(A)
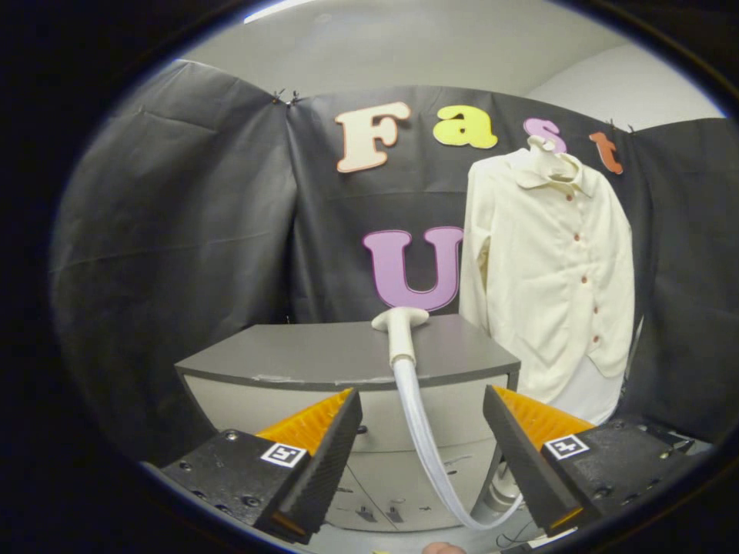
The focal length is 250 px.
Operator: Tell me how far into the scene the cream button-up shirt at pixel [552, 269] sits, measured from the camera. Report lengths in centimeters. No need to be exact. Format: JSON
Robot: {"value_cm": 44}
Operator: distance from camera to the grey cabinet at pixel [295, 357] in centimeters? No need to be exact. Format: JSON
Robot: {"value_cm": 41}
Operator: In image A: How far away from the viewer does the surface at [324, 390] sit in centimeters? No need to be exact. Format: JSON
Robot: {"value_cm": 32}
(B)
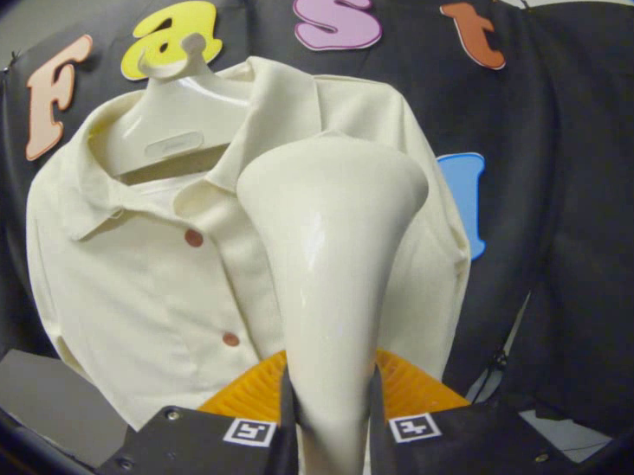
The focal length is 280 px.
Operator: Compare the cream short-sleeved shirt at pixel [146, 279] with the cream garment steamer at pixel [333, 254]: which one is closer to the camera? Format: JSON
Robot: {"value": "cream garment steamer"}
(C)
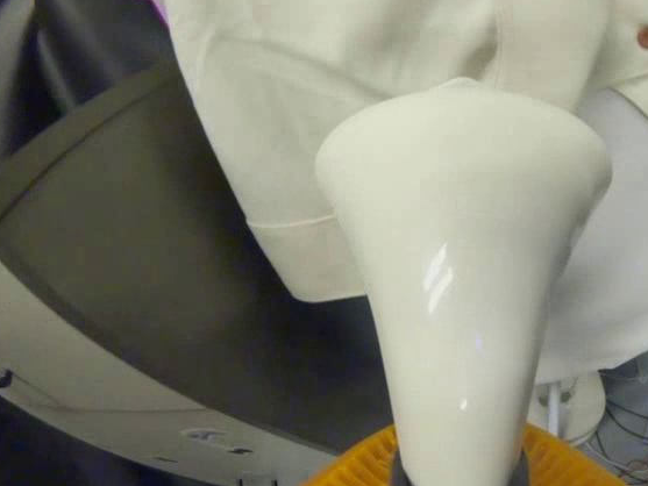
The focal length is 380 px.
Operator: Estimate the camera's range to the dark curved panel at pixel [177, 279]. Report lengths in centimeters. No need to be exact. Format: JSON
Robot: {"value_cm": 20}
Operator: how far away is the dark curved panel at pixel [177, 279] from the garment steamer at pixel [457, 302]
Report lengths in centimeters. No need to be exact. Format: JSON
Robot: {"value_cm": 15}
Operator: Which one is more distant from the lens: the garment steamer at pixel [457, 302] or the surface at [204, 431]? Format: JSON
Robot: {"value": "surface at [204, 431]"}
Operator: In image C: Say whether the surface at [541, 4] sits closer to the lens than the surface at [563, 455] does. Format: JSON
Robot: {"value": false}
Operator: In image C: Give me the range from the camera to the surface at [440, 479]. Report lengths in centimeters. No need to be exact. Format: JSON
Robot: {"value_cm": 9}
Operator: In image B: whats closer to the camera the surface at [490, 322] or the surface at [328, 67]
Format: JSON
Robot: {"value": "surface at [328, 67]"}
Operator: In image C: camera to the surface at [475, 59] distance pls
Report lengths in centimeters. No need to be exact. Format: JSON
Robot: {"value_cm": 16}
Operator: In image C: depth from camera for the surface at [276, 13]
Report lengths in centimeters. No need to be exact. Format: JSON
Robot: {"value_cm": 16}
